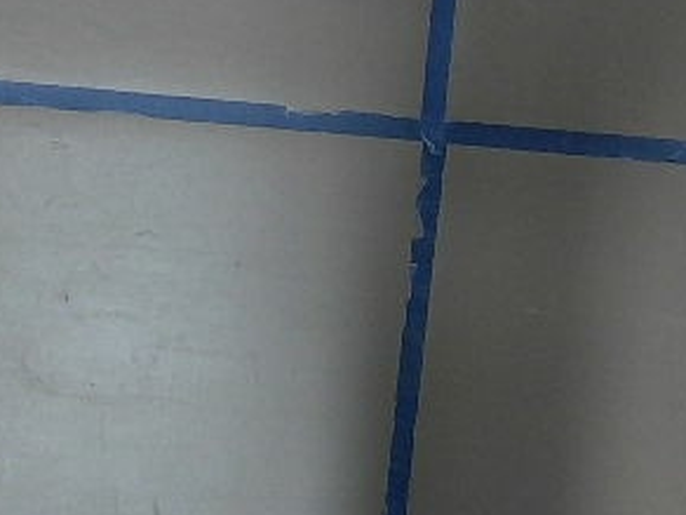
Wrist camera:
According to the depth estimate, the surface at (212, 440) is 0.48 meters from the camera.
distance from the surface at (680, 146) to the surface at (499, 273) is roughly 0.09 meters
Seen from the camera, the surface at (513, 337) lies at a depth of 0.48 meters.
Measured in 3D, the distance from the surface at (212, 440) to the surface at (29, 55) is 0.19 meters.
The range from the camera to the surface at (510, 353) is 0.48 meters.
